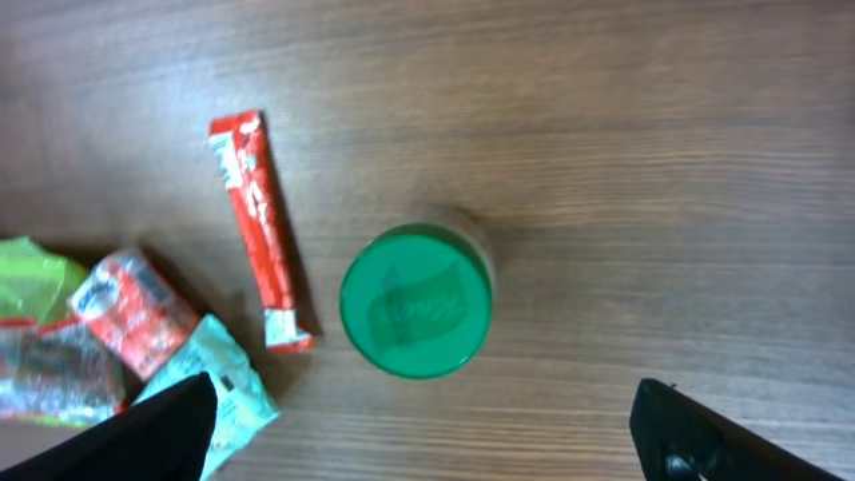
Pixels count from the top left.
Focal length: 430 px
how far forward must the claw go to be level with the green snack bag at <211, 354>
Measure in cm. 15.0 centimeters
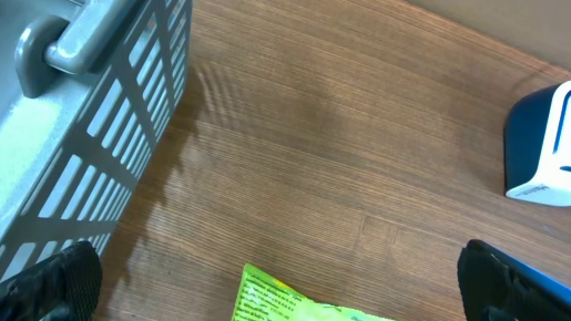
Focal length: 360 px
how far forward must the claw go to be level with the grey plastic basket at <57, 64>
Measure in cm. 4.4 centimeters
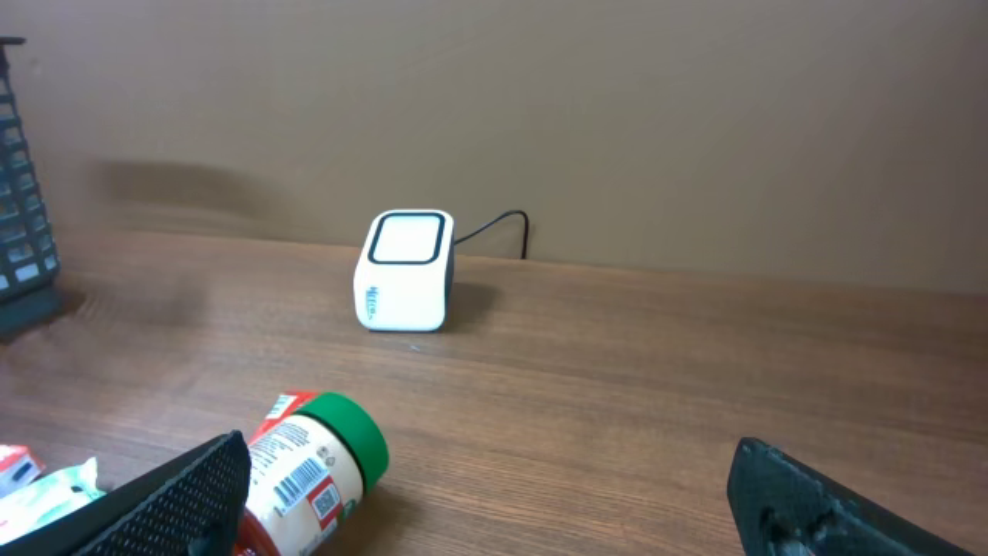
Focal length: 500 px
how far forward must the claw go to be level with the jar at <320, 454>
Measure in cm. 13.1 centimeters
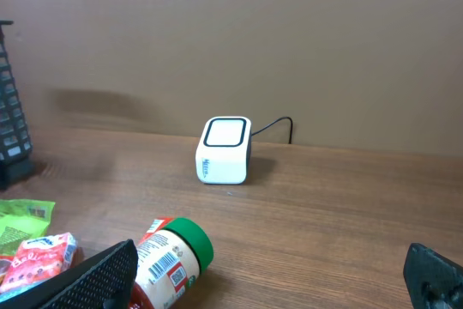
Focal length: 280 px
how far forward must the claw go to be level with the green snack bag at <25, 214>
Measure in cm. 22.9 centimeters
